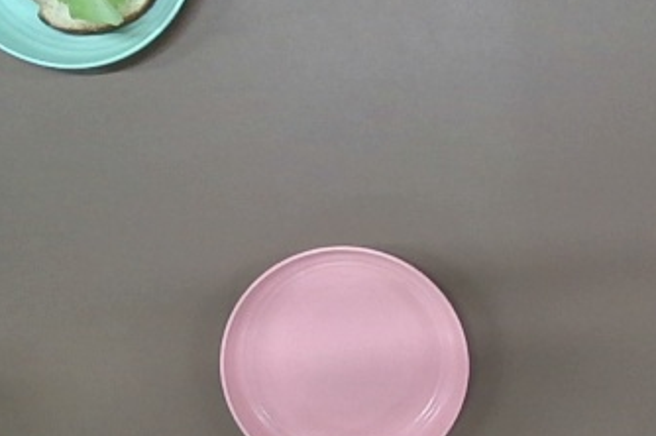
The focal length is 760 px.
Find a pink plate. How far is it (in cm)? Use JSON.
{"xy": [346, 360], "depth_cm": 62.3}
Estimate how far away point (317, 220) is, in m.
0.611
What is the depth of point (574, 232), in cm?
61.3
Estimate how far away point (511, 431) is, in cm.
63.7
